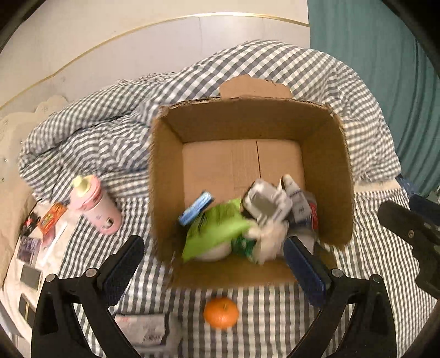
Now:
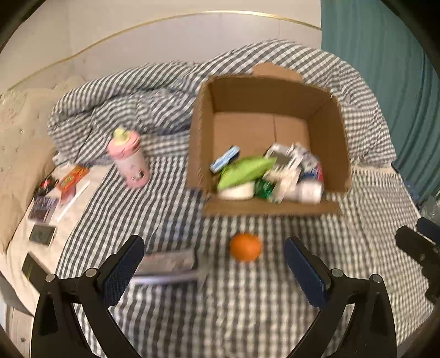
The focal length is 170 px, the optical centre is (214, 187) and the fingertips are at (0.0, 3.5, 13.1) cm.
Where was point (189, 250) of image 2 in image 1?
[162, 315]
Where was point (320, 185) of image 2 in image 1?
[314, 237]
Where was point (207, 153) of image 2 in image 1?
[173, 204]
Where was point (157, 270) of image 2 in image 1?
[130, 336]
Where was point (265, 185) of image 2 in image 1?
[243, 242]
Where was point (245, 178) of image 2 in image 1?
[215, 244]
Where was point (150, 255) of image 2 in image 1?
[124, 316]
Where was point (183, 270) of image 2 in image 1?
[152, 343]
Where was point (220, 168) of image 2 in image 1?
[190, 222]
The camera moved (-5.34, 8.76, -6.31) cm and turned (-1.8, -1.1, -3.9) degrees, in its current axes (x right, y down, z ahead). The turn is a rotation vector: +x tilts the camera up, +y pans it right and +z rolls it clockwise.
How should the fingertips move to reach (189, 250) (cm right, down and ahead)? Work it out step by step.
Same point in image 1: (162, 315)
Lens distortion: too large to triangulate
Depth by eye ≈ 27.4 cm
Right of the camera ≈ -4.2 cm
Down from the camera ≈ 10.7 cm
From the fingertips = (right, down, depth) − fingertips = (-4.2, 10.7, 27.4) − (0.0, 3.5, 13.1) = (-4.2, 7.2, 14.3) cm
Is that point where the fingertips would close? no
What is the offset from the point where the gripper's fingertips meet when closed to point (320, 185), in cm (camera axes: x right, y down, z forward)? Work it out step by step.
Same point in image 1: (314, 237)
Lens distortion: too large to triangulate
Depth by eye ≈ 28.1 cm
Right of the camera ≈ 20.4 cm
Down from the camera ≈ -0.4 cm
From the fingertips = (right, down, depth) − fingertips = (20.4, -0.4, 28.1) − (0.0, 3.5, 13.1) = (20.4, -3.9, 15.0) cm
Is that point where the fingertips would close? no
